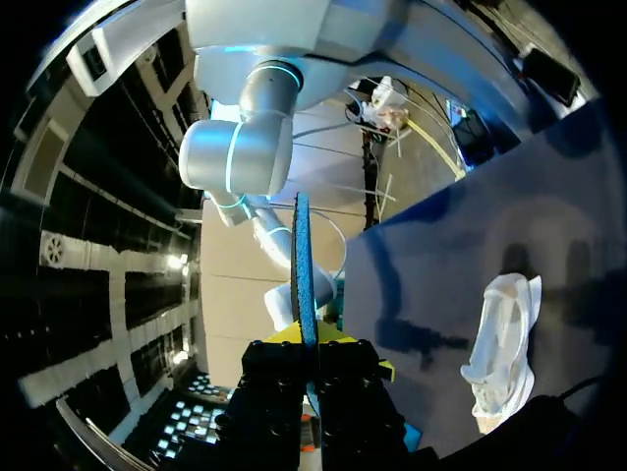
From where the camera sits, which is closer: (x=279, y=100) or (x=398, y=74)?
(x=279, y=100)

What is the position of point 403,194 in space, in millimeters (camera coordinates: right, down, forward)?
(837, -388, 1784)

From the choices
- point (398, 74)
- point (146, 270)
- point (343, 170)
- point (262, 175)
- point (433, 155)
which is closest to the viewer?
point (262, 175)

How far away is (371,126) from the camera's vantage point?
2.118 meters

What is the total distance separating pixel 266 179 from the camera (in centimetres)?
30.1

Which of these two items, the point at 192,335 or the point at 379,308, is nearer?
the point at 379,308

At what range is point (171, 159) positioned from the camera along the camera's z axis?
453.0 centimetres

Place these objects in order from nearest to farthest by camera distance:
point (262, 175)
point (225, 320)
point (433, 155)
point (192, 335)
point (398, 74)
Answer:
point (262, 175) < point (398, 74) < point (433, 155) < point (225, 320) < point (192, 335)

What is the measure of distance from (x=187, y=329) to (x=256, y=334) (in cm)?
547.7

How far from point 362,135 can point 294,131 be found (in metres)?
0.927

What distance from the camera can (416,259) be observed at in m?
0.522

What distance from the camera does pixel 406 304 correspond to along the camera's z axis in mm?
531

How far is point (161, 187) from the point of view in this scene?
437.9cm

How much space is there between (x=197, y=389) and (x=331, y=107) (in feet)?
28.261

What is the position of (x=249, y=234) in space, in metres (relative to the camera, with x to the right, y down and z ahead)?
(-0.667, -0.012, 2.085)

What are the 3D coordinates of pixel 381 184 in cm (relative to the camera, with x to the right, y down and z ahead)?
(77.4, -58.2, 222.3)

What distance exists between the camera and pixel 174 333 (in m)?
5.119

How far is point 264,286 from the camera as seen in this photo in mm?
2151

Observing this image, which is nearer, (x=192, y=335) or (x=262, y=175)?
(x=262, y=175)

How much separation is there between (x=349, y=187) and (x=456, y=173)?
52.04 inches

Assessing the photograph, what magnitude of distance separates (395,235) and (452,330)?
1.181 feet

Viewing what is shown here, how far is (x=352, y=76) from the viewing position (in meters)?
0.381

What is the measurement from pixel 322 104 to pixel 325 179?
1.106 m
